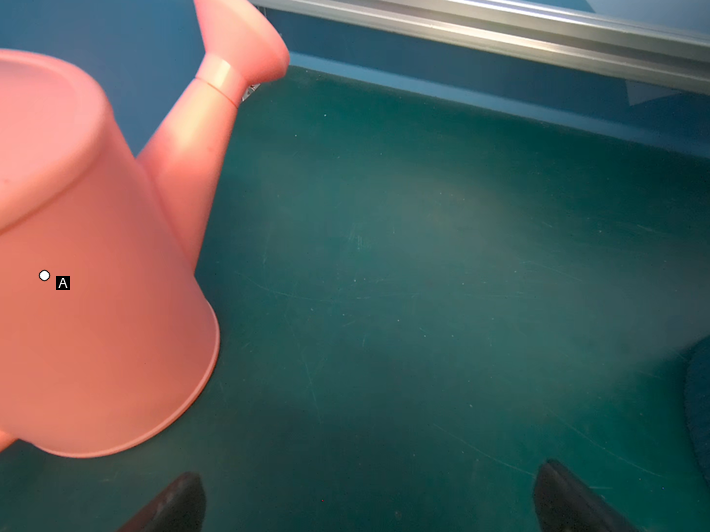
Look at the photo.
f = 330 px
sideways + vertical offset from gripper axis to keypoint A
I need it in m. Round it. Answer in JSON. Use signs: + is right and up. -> {"right_m": -0.08, "up_m": 0.05}
